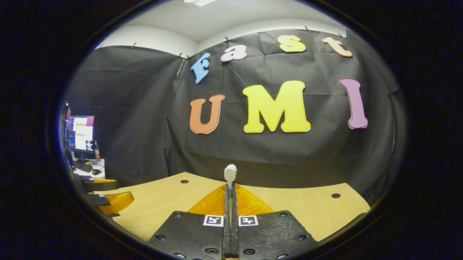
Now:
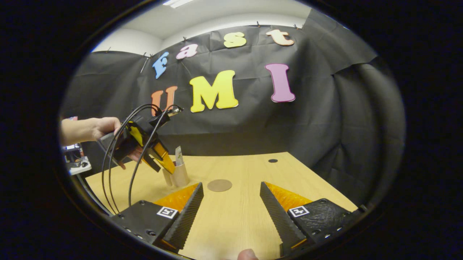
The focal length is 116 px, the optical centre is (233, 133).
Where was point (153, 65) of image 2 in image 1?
[192, 67]
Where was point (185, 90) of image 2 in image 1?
[235, 102]
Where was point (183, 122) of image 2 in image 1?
[232, 144]
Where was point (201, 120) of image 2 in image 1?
[258, 145]
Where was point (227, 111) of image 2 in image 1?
[295, 136]
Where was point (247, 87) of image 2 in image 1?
[321, 106]
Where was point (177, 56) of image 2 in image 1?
[221, 58]
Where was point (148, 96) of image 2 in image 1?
[186, 104]
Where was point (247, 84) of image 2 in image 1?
[320, 102]
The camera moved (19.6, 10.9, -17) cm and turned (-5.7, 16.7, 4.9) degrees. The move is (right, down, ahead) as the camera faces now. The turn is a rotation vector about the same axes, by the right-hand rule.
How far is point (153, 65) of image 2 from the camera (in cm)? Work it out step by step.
Same point in image 1: (192, 67)
Lens distortion: too large to triangulate
Depth ~ 93.5 cm
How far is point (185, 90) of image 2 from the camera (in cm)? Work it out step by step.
Same point in image 1: (235, 102)
Lens distortion: too large to triangulate
Depth ~ 84.8 cm
